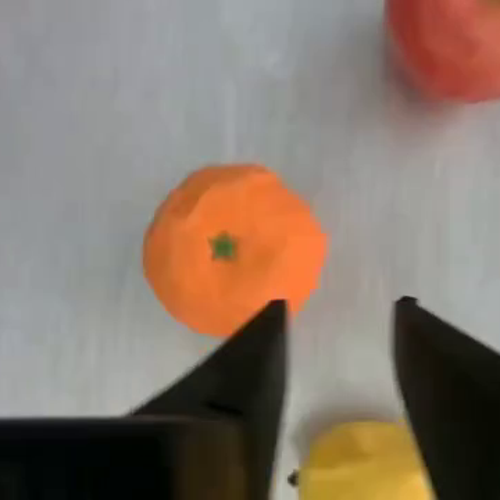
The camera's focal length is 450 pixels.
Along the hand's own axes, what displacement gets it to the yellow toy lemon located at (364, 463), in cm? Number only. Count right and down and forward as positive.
1.2, 8.5, 3.8
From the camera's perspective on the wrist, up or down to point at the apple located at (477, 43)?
up
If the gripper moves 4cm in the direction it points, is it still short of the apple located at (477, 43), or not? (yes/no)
yes
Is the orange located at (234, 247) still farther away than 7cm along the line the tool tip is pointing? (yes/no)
no
